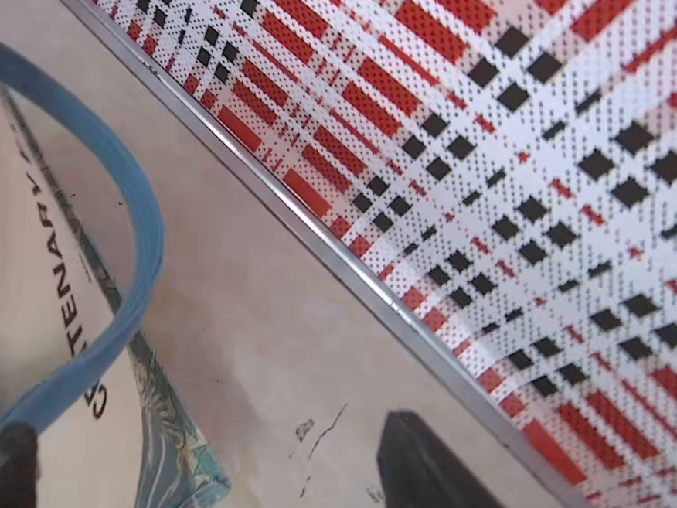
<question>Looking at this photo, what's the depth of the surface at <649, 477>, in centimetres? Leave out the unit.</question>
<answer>61.4</answer>
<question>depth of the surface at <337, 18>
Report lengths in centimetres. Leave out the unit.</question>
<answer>49.8</answer>
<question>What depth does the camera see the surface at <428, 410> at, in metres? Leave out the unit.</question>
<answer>0.615</answer>
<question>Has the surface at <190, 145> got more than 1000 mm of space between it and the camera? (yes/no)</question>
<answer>no</answer>
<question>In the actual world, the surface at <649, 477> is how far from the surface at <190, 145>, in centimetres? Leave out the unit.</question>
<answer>55.6</answer>
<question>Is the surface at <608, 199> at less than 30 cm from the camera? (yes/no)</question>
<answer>no</answer>
